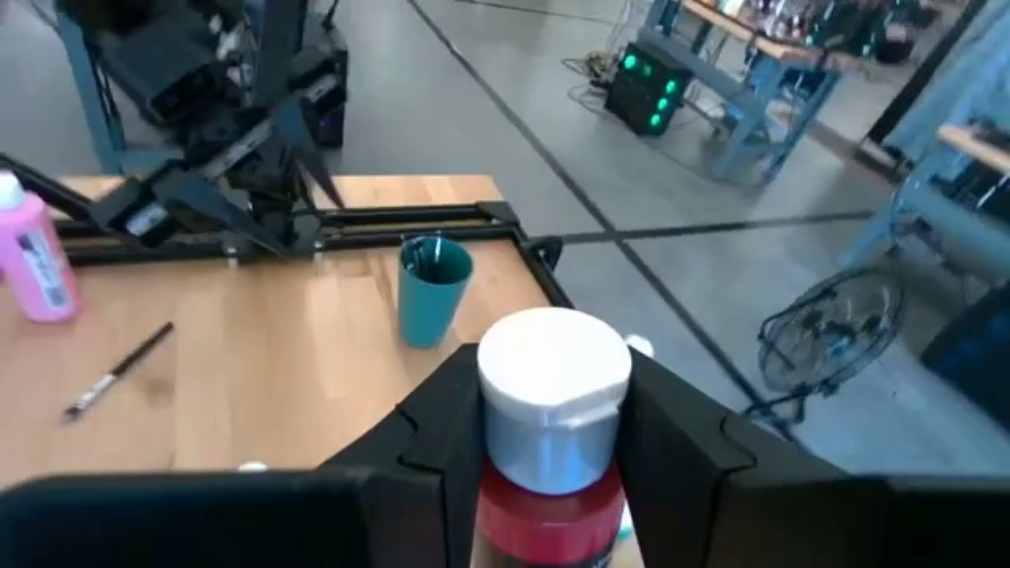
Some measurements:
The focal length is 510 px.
> If the picture were gradually cropped from its right side, which of the white cap located at (x=553, y=354) or the lilac bottle located at (x=33, y=259) would survive longer?
(A) the lilac bottle (B) the white cap
(A)
> If this photo were printed as a transparency, would the lilac bottle located at (x=33, y=259) appear on the right or left when viewed face-down?
(A) left (B) right
(B)
> For a time-of-flight sensor at the lens, would the white cap located at (x=553, y=354) or the lilac bottle located at (x=33, y=259) return its echo earlier? Pick the lilac bottle located at (x=33, y=259) or the white cap located at (x=553, y=354).
(A) the lilac bottle (B) the white cap
(B)
